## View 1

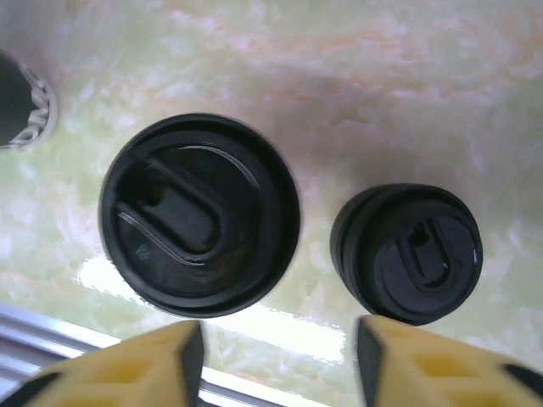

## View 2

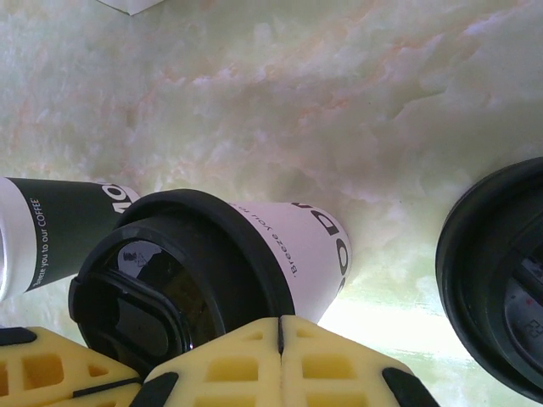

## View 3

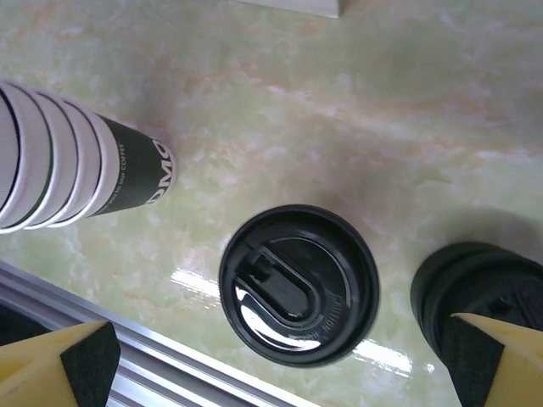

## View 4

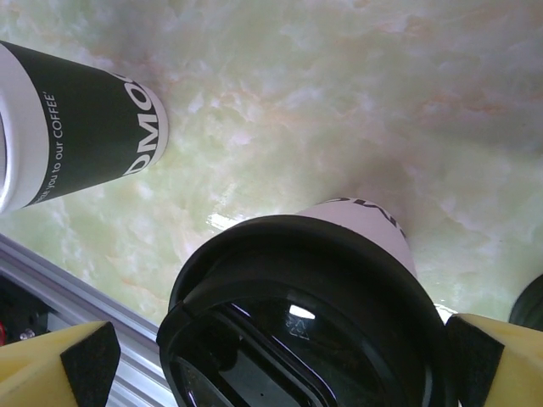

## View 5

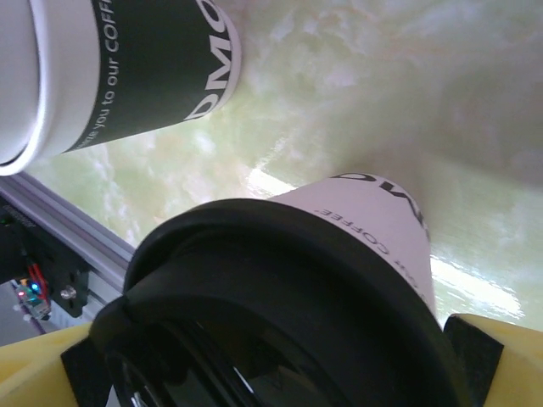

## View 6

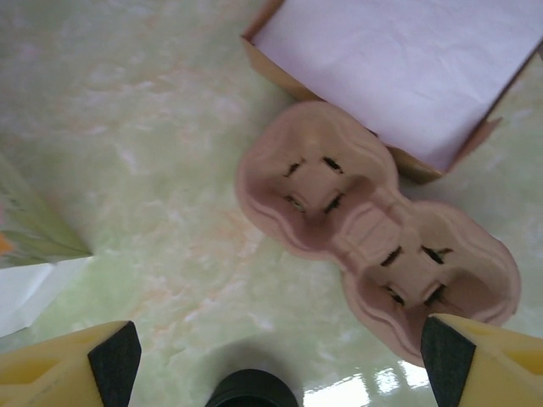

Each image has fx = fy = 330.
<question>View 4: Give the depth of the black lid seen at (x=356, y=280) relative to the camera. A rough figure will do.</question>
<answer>8 cm</answer>
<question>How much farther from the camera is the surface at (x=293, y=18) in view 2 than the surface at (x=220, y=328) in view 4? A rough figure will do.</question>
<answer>12 cm</answer>
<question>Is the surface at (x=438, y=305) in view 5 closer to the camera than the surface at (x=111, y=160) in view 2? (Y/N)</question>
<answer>Y</answer>
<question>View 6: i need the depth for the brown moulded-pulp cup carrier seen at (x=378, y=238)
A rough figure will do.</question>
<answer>23 cm</answer>
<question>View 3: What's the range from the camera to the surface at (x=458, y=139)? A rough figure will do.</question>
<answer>26 cm</answer>
